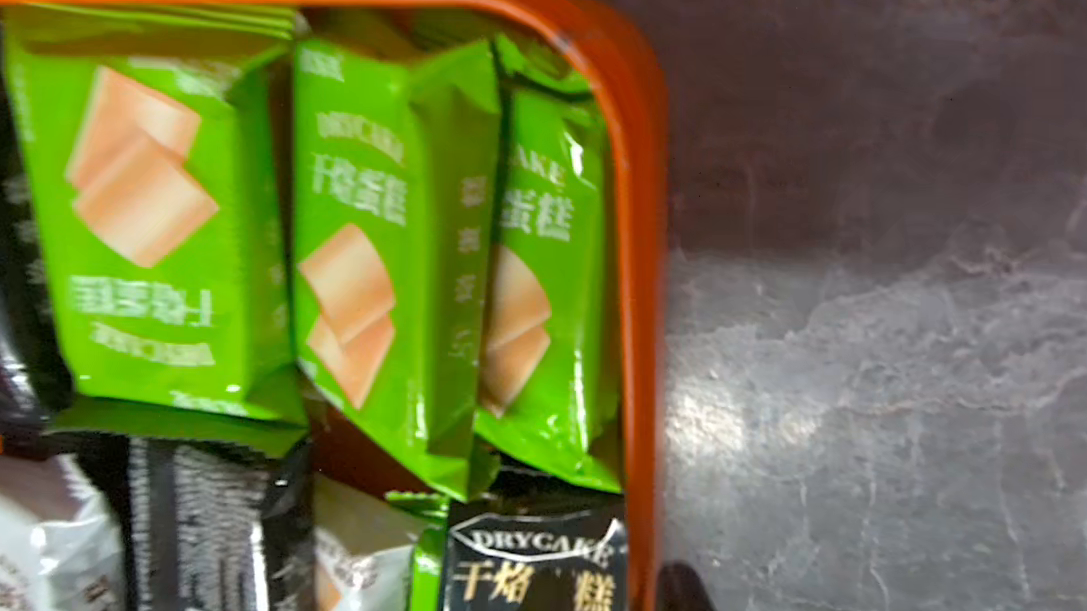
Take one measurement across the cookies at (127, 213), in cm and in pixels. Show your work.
Physical size ≈ 4.7 cm
Endpoints: (35, 215), (287, 211)
Apparent size = √((287 - 35)² + (215 - 211)²) = 252 px
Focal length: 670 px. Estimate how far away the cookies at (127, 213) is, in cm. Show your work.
Depth = focal length · physical size / apparent size = 670 · 4.7 / 252 = 12.5 cm
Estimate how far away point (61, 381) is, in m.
0.141
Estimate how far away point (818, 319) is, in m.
0.142
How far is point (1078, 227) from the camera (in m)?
0.130
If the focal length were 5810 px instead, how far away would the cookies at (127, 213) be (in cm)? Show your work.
Depth = focal length · physical size / apparent size = 5810 · 4.7 / 252 = 108.4 cm
